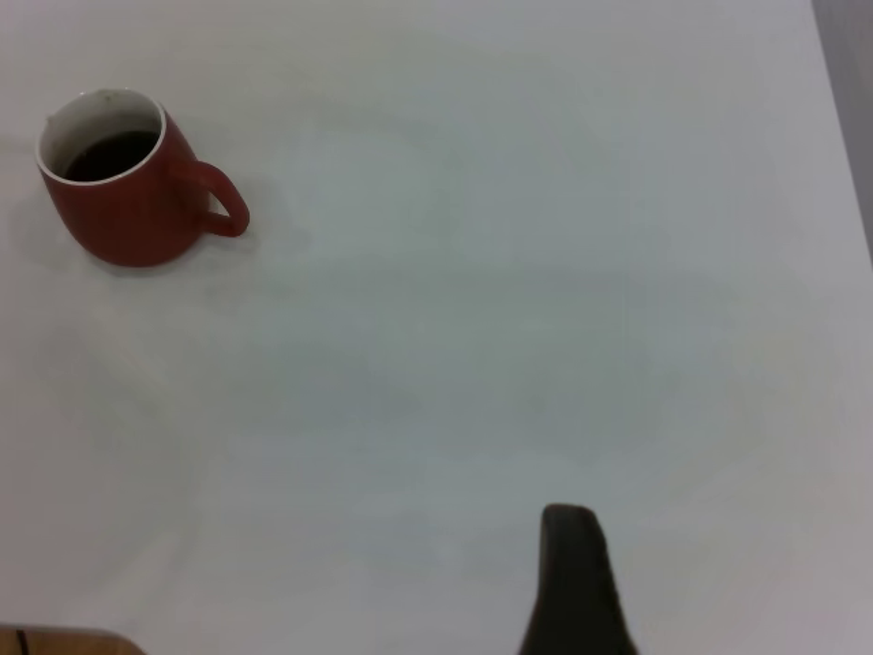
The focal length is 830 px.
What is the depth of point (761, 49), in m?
0.667
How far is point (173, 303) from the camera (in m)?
0.555
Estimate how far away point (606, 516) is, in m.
0.481
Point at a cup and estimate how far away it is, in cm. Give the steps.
Pixel: (130, 204)
Edge pixels: (69, 232), (187, 143)
Size in pixels = √((187 - 69)² + (232 - 143)²) = 148 px
Actual size ≈ 9.5 cm
Distance from the camera = focal length · actual size / size in pixels = 830 · 9.5 / 148 = 53.3 cm
